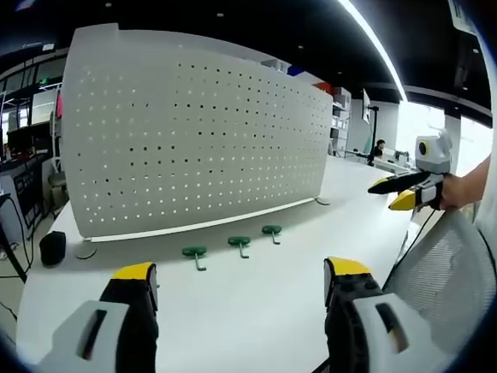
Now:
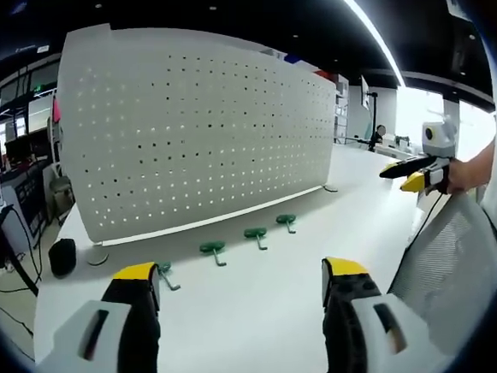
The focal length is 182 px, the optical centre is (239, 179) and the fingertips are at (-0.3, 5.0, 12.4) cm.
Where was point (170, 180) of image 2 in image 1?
[159, 184]
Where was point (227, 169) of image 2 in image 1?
[216, 177]
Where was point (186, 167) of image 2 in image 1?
[175, 172]
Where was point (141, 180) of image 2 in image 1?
[131, 181]
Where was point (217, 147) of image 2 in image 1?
[208, 155]
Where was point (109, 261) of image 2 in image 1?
[96, 256]
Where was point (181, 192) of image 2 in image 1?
[169, 196]
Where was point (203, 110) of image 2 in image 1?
[200, 118]
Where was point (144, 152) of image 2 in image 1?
[136, 155]
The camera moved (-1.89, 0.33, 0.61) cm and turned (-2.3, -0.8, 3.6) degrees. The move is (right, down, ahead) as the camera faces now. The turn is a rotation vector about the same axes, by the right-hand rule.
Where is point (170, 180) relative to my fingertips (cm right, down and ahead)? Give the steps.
In image 1: (159, 184)
Lens distortion: small
Without the rotation = (159, 184) rotated by (2.3, 0.8, -3.6) degrees = (162, 182)
Parallax in x = 162 - 170 = -8 px, too small to triangulate
Depth ~ 31.2 cm
Right of the camera ~ -12.4 cm
Down from the camera ~ 0.2 cm
From the fingertips = (right, down, depth) - fingertips = (-12.4, 0.2, 31.2) - (-0.3, 5.0, 12.4) = (-12.1, -4.8, 18.8) cm
Between the fingers? no
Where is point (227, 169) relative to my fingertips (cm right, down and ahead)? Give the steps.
In image 1: (216, 177)
Lens distortion: small
Without the rotation = (216, 177) rotated by (2.3, 0.8, -3.6) degrees = (218, 171)
Parallax in x = 218 - 227 = -9 px, too small to triangulate
Depth ~ 37.1 cm
Right of the camera ~ -2.3 cm
Down from the camera ~ -2.0 cm
From the fingertips = (right, down, depth) - fingertips = (-2.3, -2.0, 37.1) - (-0.3, 5.0, 12.4) = (-2.0, -7.0, 24.7) cm
Between the fingers? no
